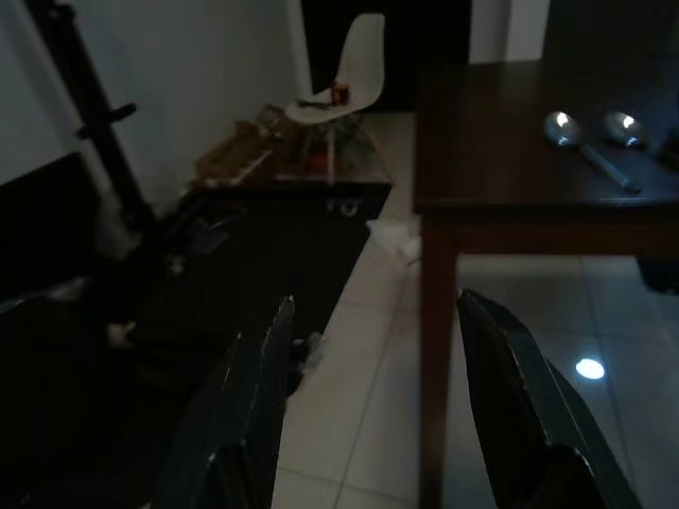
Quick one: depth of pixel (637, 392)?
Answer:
I'd estimate 93.7 centimetres.
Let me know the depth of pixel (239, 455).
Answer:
The depth is 6.6 centimetres.
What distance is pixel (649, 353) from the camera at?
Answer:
It's 101.9 centimetres away.
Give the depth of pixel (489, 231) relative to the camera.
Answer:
Depth: 47.0 centimetres.
